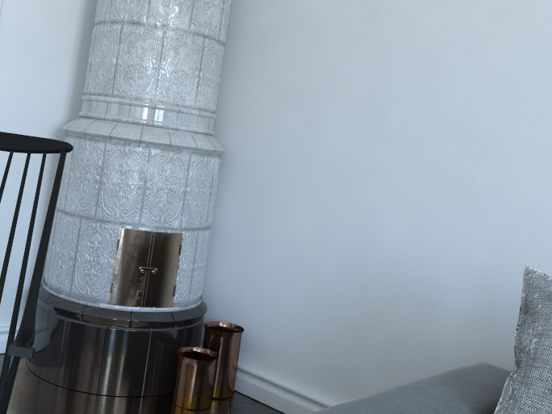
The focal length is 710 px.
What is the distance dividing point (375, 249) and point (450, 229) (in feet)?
1.06

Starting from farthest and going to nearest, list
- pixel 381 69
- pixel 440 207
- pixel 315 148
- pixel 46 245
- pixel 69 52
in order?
pixel 69 52
pixel 315 148
pixel 381 69
pixel 440 207
pixel 46 245

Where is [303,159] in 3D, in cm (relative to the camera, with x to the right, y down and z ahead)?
(12, -20, 303)

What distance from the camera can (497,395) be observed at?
6.65 ft

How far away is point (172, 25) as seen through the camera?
289 centimetres

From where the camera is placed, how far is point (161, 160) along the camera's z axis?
2.89 metres

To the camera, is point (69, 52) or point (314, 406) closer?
point (314, 406)

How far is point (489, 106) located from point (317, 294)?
3.36 feet

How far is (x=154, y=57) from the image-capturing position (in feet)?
9.46

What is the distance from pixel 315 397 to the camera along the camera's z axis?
2940 millimetres

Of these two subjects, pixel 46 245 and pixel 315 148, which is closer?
pixel 46 245

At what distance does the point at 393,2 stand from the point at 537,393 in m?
1.62

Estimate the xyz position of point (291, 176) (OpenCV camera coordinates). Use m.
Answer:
(0.07, -0.13, 3.07)

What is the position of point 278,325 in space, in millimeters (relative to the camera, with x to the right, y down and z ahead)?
(10, 496, 3095)

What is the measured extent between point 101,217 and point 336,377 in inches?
44.4

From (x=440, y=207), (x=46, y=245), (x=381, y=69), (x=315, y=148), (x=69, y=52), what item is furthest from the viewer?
(x=69, y=52)

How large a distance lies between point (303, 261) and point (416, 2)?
1.15 metres

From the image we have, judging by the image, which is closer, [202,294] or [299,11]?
[299,11]

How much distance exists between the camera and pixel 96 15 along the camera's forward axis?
3037 mm

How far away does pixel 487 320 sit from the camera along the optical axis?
2.52 metres

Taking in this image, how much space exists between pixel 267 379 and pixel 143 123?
119 centimetres

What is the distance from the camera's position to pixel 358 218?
285 cm

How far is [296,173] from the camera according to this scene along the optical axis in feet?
10.0
